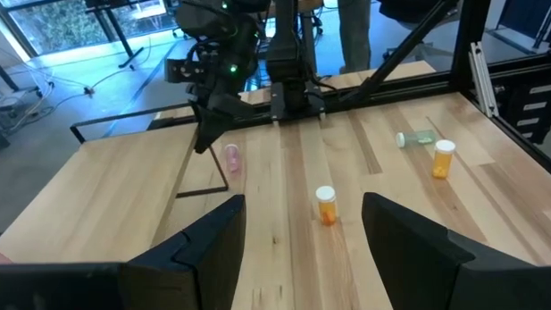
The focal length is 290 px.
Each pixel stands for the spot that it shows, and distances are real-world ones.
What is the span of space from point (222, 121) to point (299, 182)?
7.07 inches

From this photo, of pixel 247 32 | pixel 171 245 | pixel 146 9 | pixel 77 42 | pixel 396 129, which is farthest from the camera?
pixel 77 42

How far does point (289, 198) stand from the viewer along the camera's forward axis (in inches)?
19.37

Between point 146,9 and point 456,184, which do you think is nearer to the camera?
point 456,184

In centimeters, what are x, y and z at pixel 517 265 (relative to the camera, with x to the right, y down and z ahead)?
(4.8, 2.2, 5.6)

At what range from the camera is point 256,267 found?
0.403 meters

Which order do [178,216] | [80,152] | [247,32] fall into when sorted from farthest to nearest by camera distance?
[178,216]
[80,152]
[247,32]

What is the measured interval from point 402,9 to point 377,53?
1.504 ft

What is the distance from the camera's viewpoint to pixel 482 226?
1.268 feet

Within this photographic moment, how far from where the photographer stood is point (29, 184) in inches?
83.73

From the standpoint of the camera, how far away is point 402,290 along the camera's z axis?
3.08 inches

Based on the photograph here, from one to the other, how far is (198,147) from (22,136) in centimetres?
335.1

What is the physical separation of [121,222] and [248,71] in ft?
0.848

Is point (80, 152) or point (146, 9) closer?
point (80, 152)

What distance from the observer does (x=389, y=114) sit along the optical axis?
62.7 cm

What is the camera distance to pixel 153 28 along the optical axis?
13.154 ft

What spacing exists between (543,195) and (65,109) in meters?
3.856

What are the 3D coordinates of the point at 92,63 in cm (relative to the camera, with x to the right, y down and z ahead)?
(-262.4, -130.4, 412.1)

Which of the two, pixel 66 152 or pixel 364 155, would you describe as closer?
pixel 364 155

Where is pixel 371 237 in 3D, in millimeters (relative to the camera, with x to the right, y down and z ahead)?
(32, 28, 97)

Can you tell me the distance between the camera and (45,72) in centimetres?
394.0

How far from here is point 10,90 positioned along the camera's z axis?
341.7cm

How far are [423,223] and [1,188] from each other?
9.752 ft
